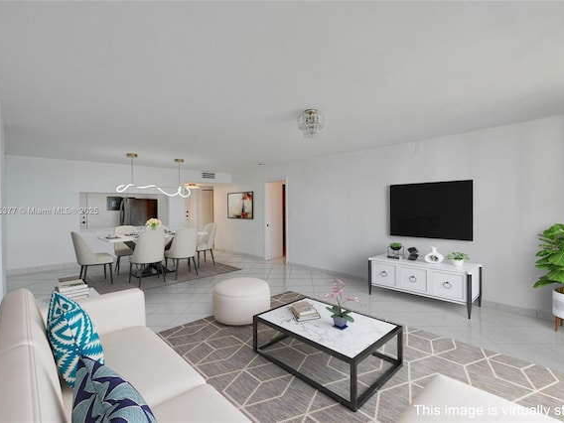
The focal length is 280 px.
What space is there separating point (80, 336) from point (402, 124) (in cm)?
352

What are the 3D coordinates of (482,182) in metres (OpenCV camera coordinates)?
(2.60, -0.38, 3.55)

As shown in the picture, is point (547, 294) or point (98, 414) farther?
point (547, 294)

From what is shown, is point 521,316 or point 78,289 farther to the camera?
point 521,316

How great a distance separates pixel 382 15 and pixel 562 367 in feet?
9.74

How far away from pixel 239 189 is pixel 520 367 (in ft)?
21.4

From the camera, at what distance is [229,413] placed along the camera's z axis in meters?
1.21

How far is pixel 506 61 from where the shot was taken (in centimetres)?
188

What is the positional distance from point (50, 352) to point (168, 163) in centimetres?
546

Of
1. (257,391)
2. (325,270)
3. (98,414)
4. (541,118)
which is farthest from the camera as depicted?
(325,270)

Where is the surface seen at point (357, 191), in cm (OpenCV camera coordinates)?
(135, -36, 488)

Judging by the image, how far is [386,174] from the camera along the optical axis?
449cm

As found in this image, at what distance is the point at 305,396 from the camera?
6.37 feet

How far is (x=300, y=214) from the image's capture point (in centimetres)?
598

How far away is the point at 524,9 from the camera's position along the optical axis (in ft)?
4.58

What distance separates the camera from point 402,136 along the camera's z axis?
3.86m

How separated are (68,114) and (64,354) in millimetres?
2712

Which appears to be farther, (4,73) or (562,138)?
(562,138)

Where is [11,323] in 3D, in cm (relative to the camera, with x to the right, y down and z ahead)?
(-113, 47, 120)

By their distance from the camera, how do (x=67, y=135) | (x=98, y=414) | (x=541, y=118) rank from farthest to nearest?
(x=67, y=135) > (x=541, y=118) > (x=98, y=414)

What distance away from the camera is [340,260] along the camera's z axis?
519 cm

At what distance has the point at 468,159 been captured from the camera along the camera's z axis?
365 cm

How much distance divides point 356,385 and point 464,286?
2111mm
